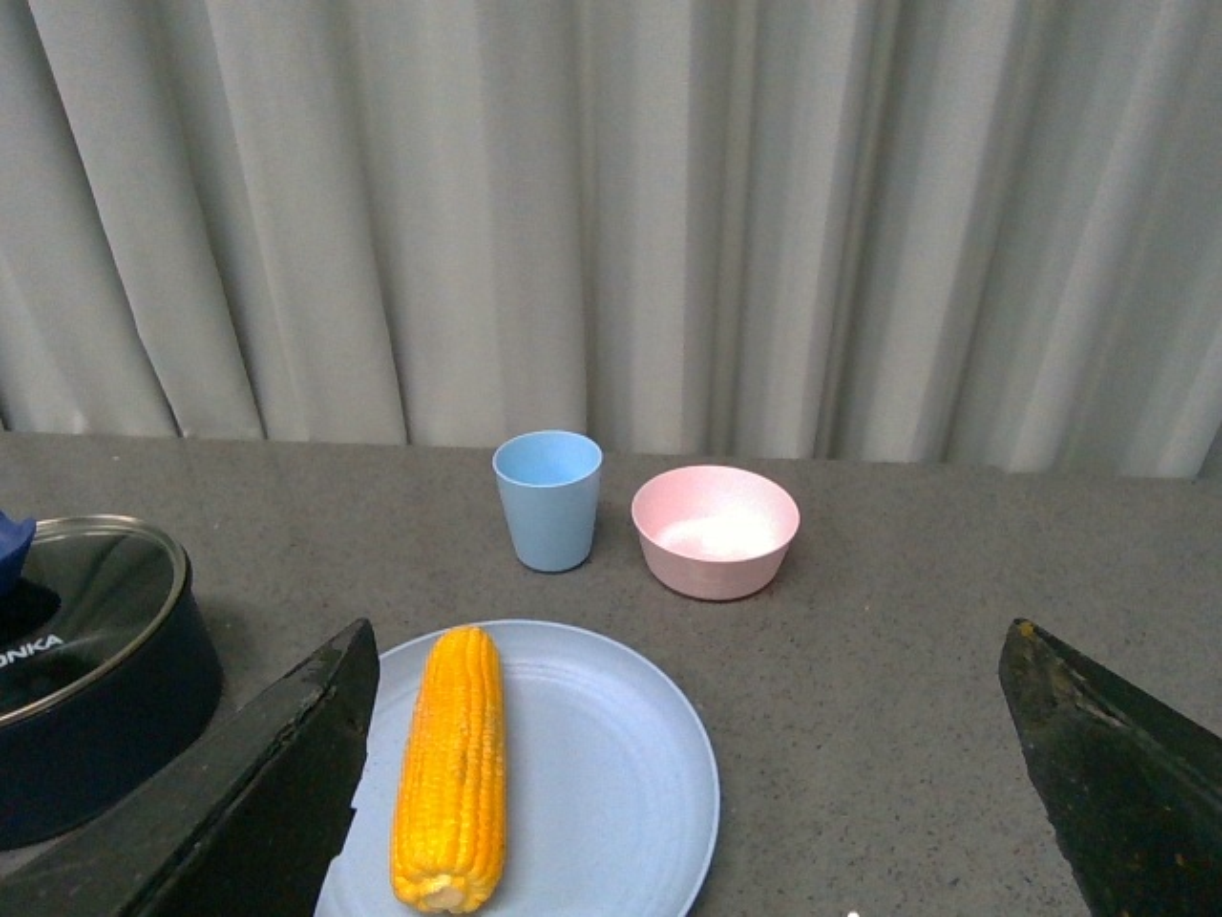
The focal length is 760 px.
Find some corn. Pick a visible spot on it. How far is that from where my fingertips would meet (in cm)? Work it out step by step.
Where the fingertips would meet: at (671, 638), depth ≈ 10.0 cm
Corn: at (447, 831), depth ≈ 33.1 cm
Ahead = object depth − fingertip depth = 33.1 − 10.0 = 23.1 cm
Right of the fingertips ≈ -8.0 cm
Down from the fingertips ≈ 13.7 cm
Distance = √(ahead² + right² + down²) = √(23.1² + (-8.0)² + 13.7²) = 28.0 cm
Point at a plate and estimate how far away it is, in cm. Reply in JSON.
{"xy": [613, 765], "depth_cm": 41.0}
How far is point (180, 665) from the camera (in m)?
0.417
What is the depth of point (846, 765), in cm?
41.6
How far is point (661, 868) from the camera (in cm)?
35.6
